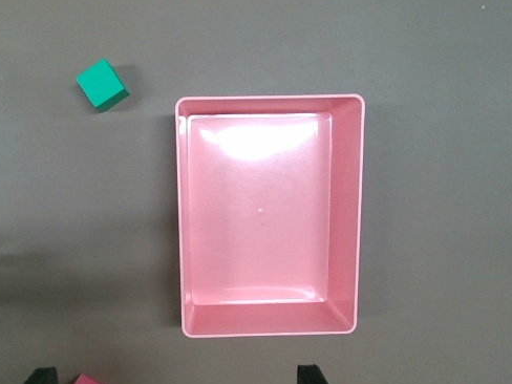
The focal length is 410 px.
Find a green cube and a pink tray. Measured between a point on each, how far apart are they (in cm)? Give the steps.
Green cube: pixel (101, 83), depth ~ 55.3 cm
Pink tray: pixel (269, 165), depth ~ 62.0 cm
Difference in the image plane ~ 26.0 cm
Depth difference = 62.0 - 55.3 = 6.7 cm
Total distance = sqrt(difference in the image plane**2 + depth difference**2) = sqrt(26.0**2 + 6.7**2) = 26.8 cm
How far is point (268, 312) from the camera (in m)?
0.629
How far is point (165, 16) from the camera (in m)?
0.583
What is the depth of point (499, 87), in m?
0.600
